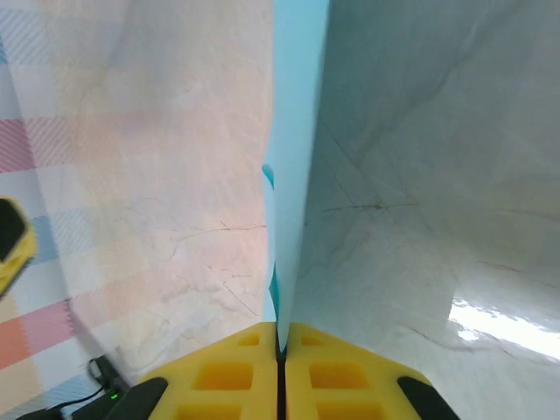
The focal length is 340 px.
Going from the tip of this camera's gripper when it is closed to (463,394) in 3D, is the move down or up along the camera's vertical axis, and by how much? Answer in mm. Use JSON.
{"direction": "down", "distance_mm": 27}

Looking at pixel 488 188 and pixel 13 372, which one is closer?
pixel 488 188

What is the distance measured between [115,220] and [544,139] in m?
0.336

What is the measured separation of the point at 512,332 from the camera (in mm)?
100

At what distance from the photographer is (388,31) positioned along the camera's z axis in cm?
10.4

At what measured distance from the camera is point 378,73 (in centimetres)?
11.0

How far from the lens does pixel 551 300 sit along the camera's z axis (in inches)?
3.57

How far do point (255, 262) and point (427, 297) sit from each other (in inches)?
3.57

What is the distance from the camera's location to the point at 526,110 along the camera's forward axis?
0.085m

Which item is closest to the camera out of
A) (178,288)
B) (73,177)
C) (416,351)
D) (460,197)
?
(460,197)

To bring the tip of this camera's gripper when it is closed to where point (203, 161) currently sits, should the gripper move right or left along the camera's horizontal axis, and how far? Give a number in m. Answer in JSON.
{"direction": "left", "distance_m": 0.043}

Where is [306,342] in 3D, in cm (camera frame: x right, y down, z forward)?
(0.7, 3.0, 7.8)

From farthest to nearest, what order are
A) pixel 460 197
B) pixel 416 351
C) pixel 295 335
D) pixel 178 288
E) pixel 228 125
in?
1. pixel 178 288
2. pixel 228 125
3. pixel 416 351
4. pixel 460 197
5. pixel 295 335

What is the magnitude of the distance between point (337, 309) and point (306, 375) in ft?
0.288

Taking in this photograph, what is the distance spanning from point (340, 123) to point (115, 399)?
0.490 m

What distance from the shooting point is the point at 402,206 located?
11.5 cm

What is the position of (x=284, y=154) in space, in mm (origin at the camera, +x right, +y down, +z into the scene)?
(4, -24, 148)

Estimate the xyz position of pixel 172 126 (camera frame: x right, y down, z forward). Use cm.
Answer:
(-6.3, -5.2, 21.1)

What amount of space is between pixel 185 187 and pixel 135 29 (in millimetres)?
106

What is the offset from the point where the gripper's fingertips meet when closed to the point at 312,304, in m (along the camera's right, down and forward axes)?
(0.016, 0.008, 0.065)

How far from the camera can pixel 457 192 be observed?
3.99 inches

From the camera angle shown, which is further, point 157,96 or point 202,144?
point 157,96

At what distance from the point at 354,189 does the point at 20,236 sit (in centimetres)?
13.8

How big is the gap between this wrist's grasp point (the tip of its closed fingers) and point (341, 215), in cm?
5.8

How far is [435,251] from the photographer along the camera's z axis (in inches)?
4.35

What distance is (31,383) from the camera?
65.0cm

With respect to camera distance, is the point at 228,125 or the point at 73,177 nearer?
the point at 228,125
